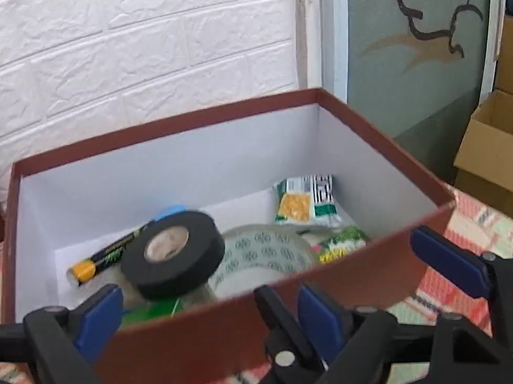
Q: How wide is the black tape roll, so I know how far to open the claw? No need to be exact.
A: approximately 73 mm
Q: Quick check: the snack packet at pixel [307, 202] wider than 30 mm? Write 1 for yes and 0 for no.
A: 1
